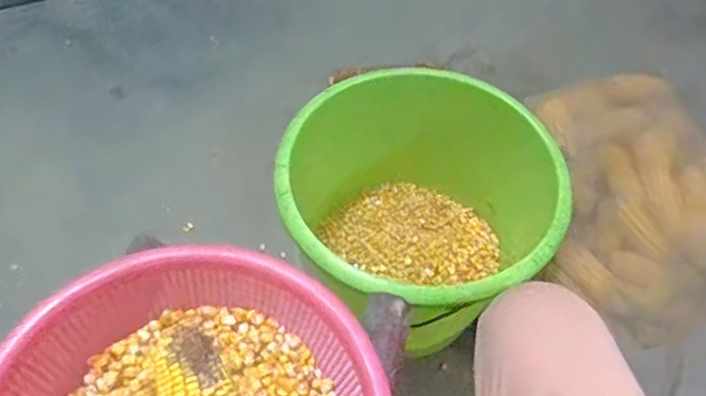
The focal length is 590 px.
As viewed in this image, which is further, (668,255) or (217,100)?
(217,100)

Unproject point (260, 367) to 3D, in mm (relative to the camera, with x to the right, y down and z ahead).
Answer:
(-74, 136, 474)

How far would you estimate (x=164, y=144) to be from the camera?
4.154ft

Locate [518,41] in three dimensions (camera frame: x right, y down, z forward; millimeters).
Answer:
(455, -430, 1622)

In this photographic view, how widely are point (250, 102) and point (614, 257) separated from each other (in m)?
0.845

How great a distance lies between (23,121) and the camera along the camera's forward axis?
1.155 metres

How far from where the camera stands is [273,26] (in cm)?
139.5

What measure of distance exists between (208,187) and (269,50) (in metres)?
0.358

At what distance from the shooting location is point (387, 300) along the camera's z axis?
553 mm

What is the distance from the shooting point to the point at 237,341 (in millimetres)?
487

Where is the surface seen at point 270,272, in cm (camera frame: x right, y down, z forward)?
(-6.6, 6.0, 47.3)

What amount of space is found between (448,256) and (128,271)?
0.518 m

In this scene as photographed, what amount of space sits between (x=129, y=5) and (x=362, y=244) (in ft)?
2.440

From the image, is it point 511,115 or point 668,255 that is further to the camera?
point 668,255

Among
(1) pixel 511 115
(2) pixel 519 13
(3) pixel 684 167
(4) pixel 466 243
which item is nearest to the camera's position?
(1) pixel 511 115

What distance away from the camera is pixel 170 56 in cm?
127.3

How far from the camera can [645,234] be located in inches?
37.14

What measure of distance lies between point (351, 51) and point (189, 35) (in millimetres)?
395

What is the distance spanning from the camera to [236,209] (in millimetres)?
1314

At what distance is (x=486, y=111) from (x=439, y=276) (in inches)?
9.65

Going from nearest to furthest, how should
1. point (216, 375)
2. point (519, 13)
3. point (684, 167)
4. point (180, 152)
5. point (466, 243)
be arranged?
point (216, 375) < point (466, 243) < point (684, 167) < point (180, 152) < point (519, 13)

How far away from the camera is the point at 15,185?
114.6 cm

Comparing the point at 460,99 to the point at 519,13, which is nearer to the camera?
the point at 460,99
